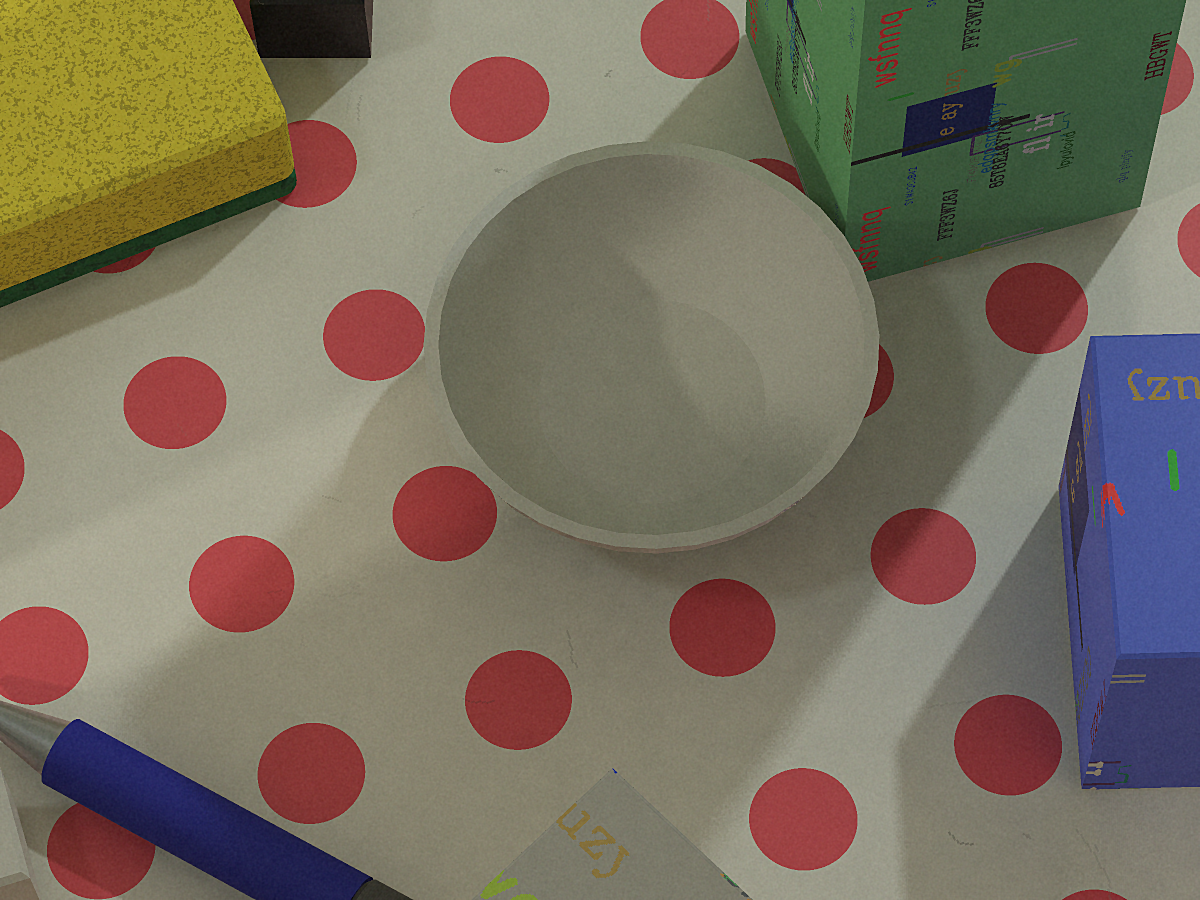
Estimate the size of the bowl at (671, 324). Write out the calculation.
True span ≈ 9.2 cm
Edges: (500, 496), (802, 193)
Span in the image = √((802 - 500)² + (496 - 193)²) = 428 px
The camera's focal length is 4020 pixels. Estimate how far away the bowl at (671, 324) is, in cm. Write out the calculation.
Depth = focal length × true span / span in the image = 4020 × 9.2 / 428 = 86.4 cm
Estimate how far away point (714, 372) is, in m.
0.84
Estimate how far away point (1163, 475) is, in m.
0.76
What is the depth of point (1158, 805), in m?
0.81
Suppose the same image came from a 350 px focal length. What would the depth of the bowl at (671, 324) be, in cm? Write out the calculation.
Depth = focal length × true span / span in the image = 350 × 9.2 / 428 = 7.5 cm
